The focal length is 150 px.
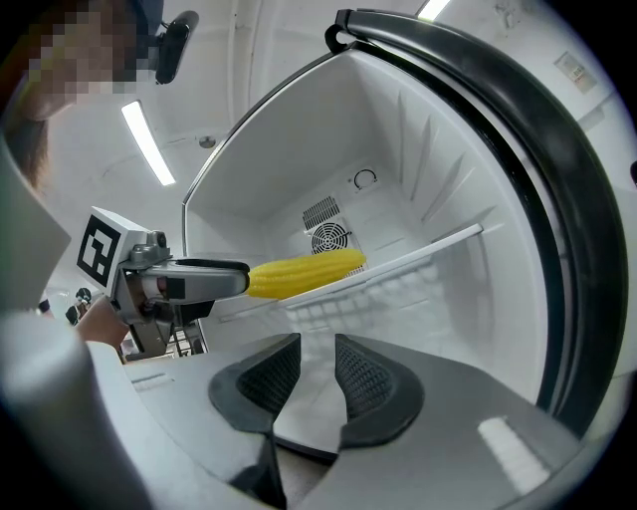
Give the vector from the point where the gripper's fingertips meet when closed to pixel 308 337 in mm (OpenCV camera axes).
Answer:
(-18, 140, 235)

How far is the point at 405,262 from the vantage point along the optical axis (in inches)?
4.17

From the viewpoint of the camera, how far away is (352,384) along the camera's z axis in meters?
0.078

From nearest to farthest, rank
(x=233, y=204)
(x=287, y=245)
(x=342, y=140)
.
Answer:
(x=342, y=140)
(x=233, y=204)
(x=287, y=245)

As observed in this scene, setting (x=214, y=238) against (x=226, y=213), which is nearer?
(x=214, y=238)

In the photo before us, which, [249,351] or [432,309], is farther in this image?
[432,309]

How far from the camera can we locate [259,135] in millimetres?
178

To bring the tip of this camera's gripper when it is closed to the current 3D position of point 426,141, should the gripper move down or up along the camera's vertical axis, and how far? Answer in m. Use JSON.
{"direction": "up", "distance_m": 0.157}

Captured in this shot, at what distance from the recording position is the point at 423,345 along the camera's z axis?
223 mm

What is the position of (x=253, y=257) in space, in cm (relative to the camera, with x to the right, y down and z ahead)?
(-15.8, -0.2, 34.8)

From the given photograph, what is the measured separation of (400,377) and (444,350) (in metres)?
0.275

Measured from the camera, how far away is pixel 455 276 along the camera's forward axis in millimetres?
187

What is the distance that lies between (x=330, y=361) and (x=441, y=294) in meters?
0.268

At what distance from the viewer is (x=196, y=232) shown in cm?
24.5

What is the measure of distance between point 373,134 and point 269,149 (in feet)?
0.602

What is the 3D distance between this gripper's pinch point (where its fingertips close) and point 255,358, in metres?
0.048

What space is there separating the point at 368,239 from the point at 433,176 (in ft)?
0.556

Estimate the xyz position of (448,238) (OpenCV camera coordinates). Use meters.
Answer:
(0.097, -0.015, 0.091)

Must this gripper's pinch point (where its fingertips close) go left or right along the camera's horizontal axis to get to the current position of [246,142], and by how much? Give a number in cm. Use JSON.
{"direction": "left", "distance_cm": 10.1}

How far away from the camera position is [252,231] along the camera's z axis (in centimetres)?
36.8

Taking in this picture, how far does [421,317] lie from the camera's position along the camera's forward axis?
0.231 metres

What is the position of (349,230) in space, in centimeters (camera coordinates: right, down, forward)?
(6.4, -5.6, 29.8)

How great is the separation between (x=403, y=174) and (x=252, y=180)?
0.267 metres

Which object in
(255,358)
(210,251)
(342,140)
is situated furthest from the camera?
(210,251)

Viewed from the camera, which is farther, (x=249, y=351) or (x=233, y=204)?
(x=233, y=204)

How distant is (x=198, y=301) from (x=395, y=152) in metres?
0.306

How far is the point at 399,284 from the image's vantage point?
0.254m
